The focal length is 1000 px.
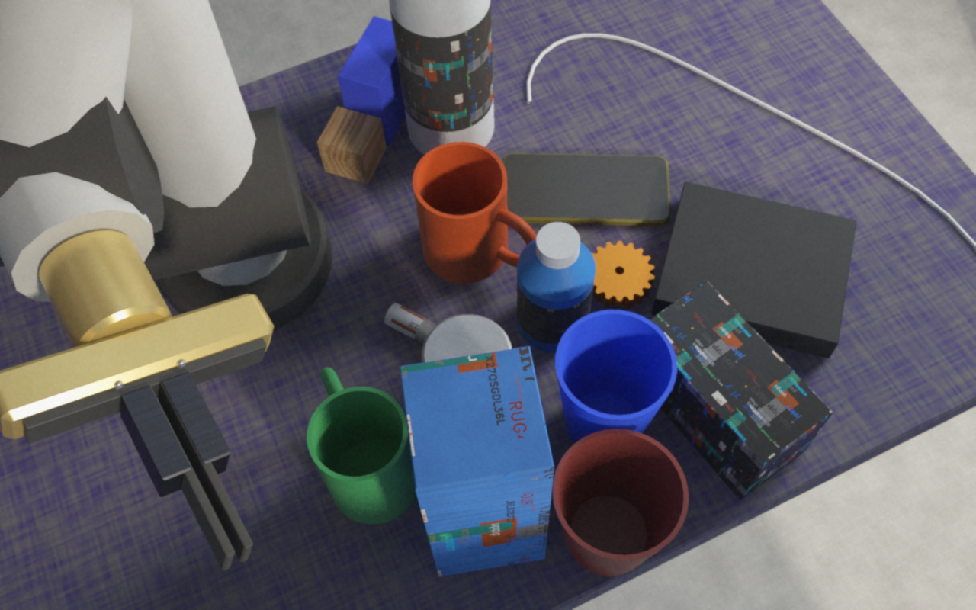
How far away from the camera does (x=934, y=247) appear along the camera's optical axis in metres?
0.81

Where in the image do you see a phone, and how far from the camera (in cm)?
[589, 189], 83.8 cm

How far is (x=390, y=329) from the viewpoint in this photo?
78.8 centimetres

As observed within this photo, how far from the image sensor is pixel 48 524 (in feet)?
2.36

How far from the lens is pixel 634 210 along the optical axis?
2.713 ft

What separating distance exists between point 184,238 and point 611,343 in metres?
0.30

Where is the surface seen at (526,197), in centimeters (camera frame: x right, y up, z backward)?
(3.2, 8.9, -83.5)

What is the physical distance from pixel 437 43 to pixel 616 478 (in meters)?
0.34

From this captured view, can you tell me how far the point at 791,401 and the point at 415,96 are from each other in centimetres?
37.3

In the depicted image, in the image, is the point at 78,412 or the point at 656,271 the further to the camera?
the point at 656,271

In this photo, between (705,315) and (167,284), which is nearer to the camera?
(705,315)

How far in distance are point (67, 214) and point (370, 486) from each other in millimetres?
248

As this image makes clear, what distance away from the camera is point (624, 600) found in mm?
1612

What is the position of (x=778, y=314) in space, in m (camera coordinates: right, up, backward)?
(0.220, -0.007, -0.757)

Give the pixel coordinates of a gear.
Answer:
(621,275)

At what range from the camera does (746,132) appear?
34.36 inches

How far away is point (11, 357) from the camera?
0.78 metres

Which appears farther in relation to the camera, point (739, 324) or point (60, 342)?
point (60, 342)

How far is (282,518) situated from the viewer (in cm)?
71.7
